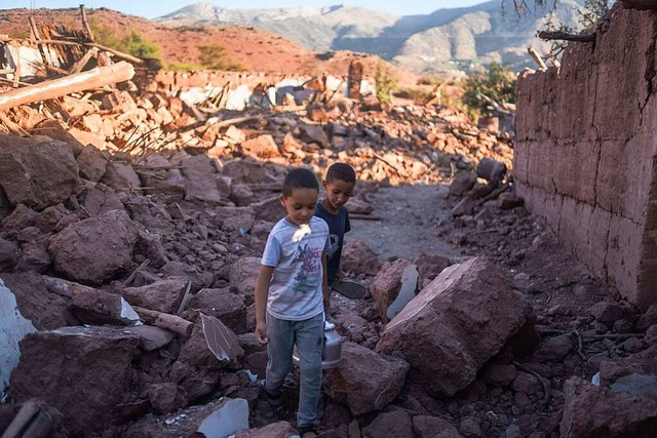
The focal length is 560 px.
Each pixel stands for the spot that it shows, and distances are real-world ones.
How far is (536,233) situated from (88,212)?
5.07 meters

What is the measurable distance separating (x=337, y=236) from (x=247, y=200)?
514 cm

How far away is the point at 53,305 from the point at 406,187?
9712mm

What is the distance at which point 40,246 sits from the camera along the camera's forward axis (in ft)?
12.9

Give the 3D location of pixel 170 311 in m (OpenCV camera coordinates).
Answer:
(-1.01, 0.59, 3.58)

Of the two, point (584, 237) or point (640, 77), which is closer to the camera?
point (640, 77)

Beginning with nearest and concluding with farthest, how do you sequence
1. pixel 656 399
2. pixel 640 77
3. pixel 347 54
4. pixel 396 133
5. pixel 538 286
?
pixel 656 399
pixel 640 77
pixel 538 286
pixel 396 133
pixel 347 54

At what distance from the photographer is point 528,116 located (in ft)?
26.7

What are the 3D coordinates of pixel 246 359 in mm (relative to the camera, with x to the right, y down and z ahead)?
(-474, 817, 3234)

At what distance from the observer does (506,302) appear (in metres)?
3.30

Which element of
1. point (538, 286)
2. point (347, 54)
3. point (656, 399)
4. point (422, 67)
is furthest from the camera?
point (422, 67)

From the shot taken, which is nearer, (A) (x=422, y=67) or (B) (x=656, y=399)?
(B) (x=656, y=399)

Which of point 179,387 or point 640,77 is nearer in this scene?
point 179,387

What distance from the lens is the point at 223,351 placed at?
121 inches

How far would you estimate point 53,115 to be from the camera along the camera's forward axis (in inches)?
331

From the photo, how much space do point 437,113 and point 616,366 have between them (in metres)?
17.8

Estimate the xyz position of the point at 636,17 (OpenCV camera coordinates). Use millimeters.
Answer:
(2295, -1497, 4145)

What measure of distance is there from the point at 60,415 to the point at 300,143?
12.2 m

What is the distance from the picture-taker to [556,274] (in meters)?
5.27

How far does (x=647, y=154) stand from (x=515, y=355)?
1.62 meters

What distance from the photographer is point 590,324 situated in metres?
3.87

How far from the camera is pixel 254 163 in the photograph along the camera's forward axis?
36.3ft

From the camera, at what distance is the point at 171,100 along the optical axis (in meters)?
15.4
